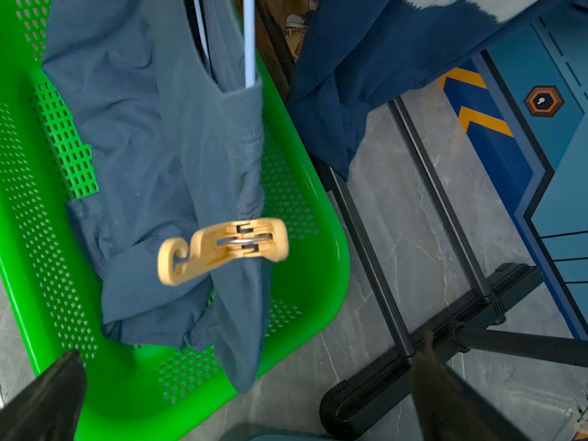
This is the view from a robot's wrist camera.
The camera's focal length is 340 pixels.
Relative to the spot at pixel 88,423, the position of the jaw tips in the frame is higher.
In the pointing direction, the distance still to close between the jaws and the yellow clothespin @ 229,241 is 4.6 centimetres.
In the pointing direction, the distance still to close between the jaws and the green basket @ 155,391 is 11.3 centimetres.
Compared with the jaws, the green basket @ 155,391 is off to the left.
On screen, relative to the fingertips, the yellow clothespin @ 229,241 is higher.
